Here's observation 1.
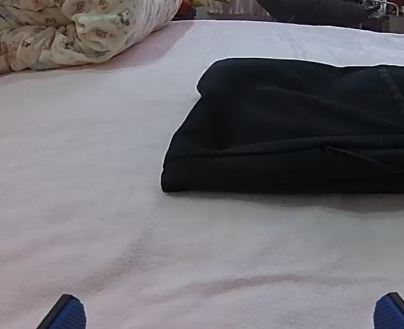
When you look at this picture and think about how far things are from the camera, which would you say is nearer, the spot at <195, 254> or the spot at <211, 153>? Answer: spot at <195, 254>
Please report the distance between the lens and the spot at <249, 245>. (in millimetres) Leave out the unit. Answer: 209
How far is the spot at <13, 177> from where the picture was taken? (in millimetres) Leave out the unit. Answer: 300
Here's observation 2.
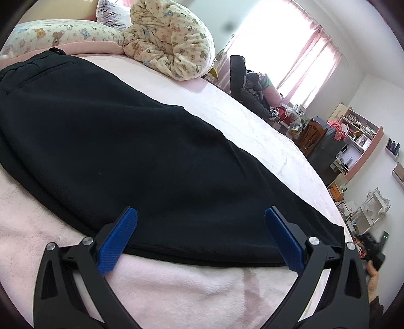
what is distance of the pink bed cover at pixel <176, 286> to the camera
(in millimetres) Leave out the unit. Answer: 79
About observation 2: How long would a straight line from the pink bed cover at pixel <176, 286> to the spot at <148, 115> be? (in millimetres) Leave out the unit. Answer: 187
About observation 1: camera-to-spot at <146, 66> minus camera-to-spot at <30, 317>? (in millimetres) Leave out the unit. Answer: 484
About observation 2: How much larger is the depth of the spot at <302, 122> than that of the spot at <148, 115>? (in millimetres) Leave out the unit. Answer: 1807
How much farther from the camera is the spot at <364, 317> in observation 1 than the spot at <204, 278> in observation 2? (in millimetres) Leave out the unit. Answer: 59
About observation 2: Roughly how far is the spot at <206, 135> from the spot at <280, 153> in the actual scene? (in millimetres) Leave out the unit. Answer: 566
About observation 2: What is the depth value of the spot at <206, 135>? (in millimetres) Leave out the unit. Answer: 259
